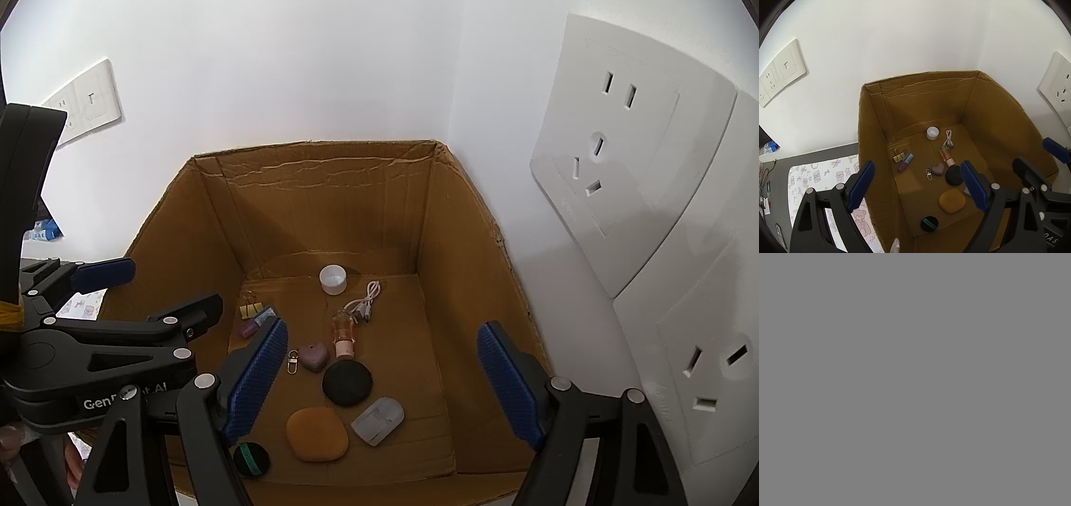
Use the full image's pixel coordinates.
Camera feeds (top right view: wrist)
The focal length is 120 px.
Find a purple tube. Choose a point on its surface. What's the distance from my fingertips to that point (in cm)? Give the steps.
Where the fingertips would meet: at (917, 159), depth ≈ 13.1 cm
Purple tube: at (905, 162), depth ≈ 31.4 cm
Ahead = object depth − fingertip depth = 31.4 − 13.1 = 18.3 cm
Right of the fingertips ≈ -3.3 cm
Down from the fingertips ≈ 5.5 cm
Total distance = √(ahead² + right² + down²) = √(18.3² + (-3.3)² + 5.5²) = 19.4 cm
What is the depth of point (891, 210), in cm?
15.0
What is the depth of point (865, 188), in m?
0.084
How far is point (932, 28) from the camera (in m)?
0.166
